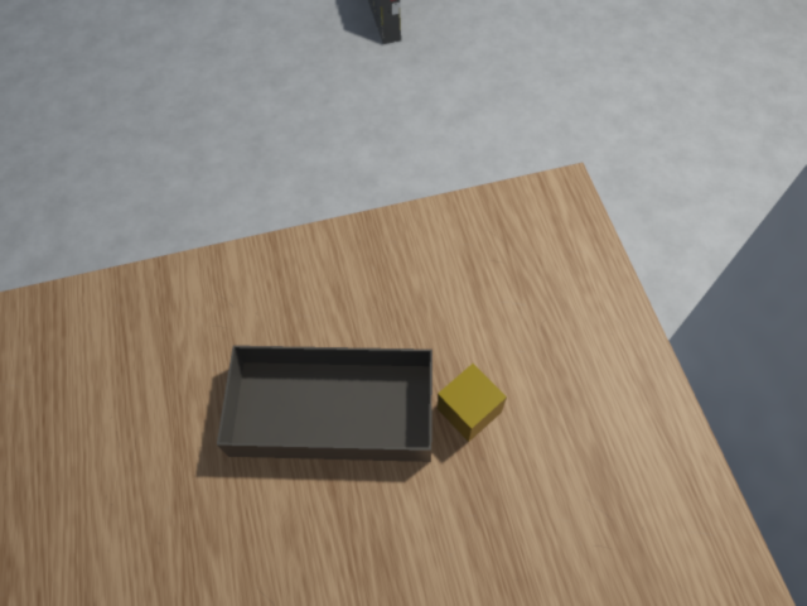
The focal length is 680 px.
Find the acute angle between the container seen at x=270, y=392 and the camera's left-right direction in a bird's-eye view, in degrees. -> 2°
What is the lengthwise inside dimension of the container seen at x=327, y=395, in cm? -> 16 cm
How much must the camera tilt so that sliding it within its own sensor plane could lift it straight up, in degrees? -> 62°
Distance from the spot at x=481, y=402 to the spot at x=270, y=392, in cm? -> 18 cm
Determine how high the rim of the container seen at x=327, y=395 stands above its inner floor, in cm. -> 3 cm
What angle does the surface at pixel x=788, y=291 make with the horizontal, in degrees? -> 90°
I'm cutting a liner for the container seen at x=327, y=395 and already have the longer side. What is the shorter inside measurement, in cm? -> 8 cm
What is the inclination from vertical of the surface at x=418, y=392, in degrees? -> 90°
